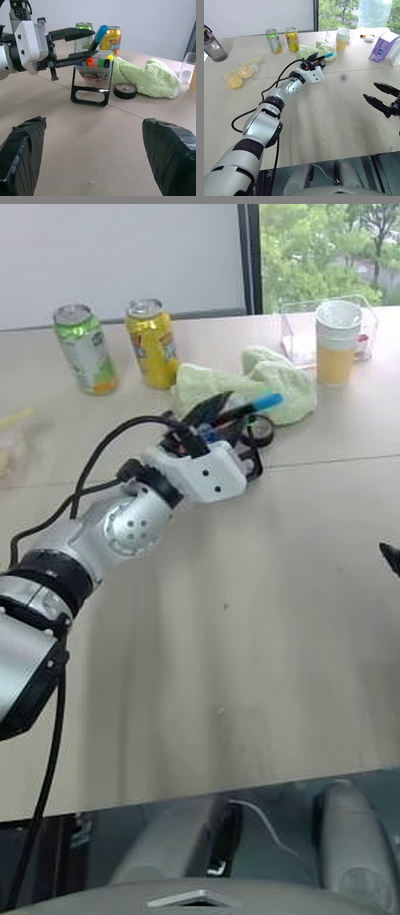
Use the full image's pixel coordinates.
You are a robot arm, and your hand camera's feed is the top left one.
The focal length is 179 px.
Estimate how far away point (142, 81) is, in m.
0.378
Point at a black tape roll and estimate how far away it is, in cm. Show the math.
Location: (124, 91)
Endpoints: (113, 90), (137, 92)
Size in the image = sqrt((137 - 113)^2 + (92 - 90)^2) = 24 px
True size ≈ 4.8 cm
Distance = focal length * true size / size in the image = 179 * 4.8 / 24 = 35.8 cm
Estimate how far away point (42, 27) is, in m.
0.241
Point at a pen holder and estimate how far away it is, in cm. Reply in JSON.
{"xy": [95, 77], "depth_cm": 37.3}
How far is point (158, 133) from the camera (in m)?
0.081
